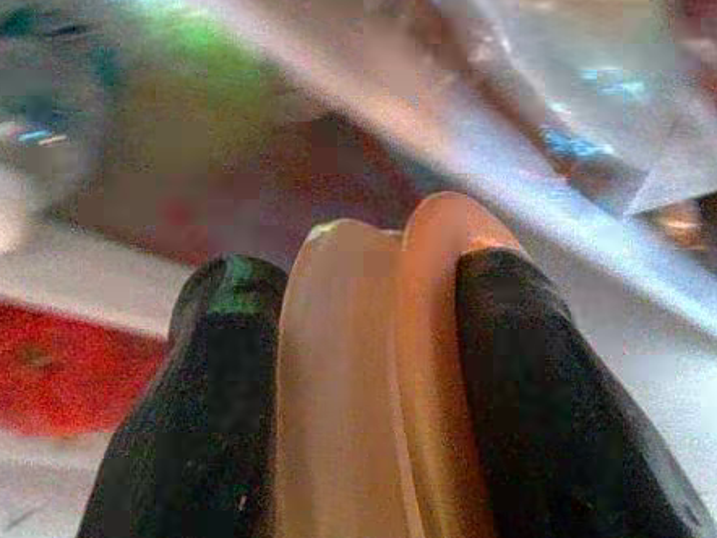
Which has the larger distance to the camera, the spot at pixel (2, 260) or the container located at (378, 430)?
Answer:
The spot at pixel (2, 260).
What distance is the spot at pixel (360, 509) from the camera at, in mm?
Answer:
64 millimeters.
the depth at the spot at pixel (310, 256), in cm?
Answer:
9.2 centimeters.
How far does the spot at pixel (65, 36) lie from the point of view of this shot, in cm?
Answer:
24.9 centimeters.
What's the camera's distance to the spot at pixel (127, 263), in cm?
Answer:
28.0 centimeters.
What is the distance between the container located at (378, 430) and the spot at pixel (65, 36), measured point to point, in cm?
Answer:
24.0 centimeters.
